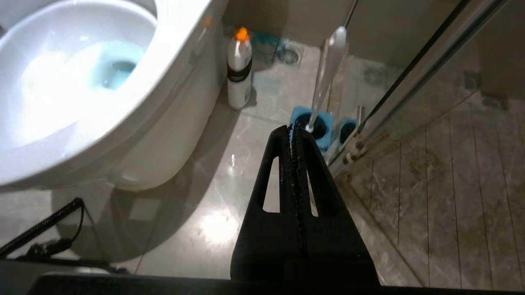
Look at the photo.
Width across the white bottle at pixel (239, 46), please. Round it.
approximately 0.06 m
